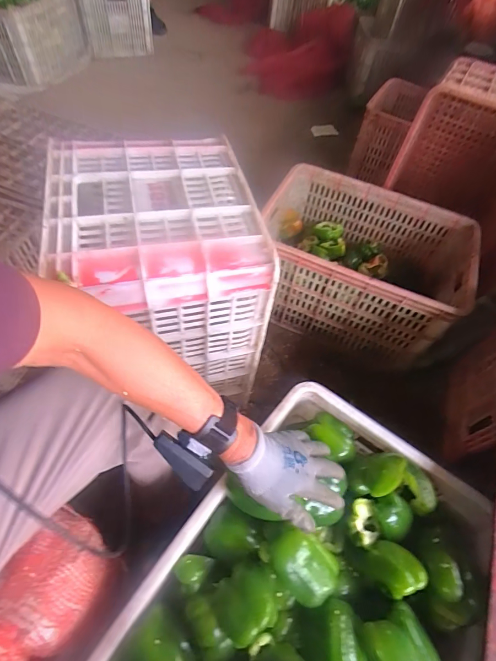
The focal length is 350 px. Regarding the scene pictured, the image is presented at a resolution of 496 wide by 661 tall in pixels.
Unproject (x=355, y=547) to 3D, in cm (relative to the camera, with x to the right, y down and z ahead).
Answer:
(14.6, 29.3, 47.9)

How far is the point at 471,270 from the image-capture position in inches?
36.31

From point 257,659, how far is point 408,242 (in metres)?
1.137

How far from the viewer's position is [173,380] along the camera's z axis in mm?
318

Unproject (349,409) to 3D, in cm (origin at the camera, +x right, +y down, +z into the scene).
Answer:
(16.6, 12.9, 58.0)

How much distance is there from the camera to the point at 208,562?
45.8cm

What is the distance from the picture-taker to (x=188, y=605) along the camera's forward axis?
0.421m

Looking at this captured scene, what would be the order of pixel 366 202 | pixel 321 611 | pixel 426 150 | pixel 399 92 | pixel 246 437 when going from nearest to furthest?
pixel 246 437, pixel 321 611, pixel 366 202, pixel 426 150, pixel 399 92

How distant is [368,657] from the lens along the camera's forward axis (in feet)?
1.297

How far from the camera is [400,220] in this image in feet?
3.693

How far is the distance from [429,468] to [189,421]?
421mm

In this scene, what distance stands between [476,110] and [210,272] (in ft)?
4.607

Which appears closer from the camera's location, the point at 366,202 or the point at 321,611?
the point at 321,611

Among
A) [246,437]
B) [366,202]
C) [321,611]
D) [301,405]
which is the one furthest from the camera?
[366,202]

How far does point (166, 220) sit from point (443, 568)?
586 millimetres

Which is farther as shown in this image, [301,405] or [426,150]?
[426,150]

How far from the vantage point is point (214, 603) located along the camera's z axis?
41.3 centimetres

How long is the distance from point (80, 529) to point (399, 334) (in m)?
0.791

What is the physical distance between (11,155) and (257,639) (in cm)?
143.3

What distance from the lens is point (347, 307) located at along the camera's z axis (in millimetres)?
914

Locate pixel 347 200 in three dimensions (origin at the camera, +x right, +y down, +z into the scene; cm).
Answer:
(33.3, -43.4, 118.5)

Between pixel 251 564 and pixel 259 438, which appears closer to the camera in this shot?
pixel 259 438

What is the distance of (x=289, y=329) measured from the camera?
1.063m
